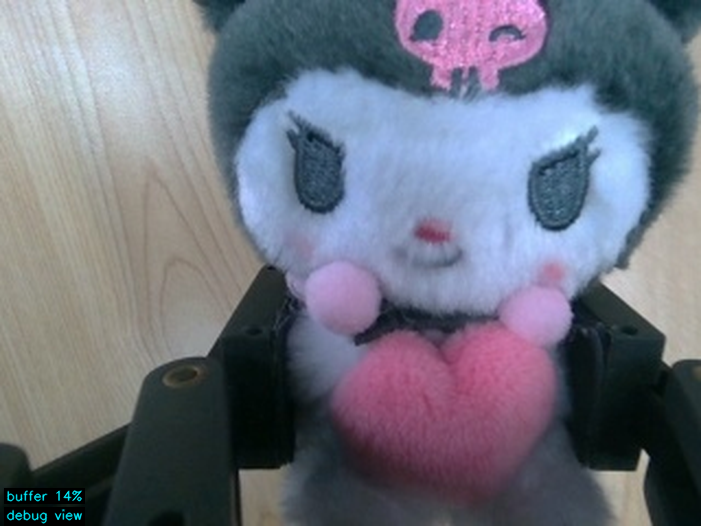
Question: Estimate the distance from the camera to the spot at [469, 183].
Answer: about 2.6 inches

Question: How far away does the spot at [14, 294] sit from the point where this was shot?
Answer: about 6.7 inches

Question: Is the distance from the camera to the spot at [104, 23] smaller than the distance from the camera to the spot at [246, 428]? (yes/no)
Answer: no

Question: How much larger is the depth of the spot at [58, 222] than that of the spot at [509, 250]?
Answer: about 3.7 inches

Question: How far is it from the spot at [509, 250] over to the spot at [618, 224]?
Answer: about 0.7 inches

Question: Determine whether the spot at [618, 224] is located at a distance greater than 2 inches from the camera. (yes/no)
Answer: yes

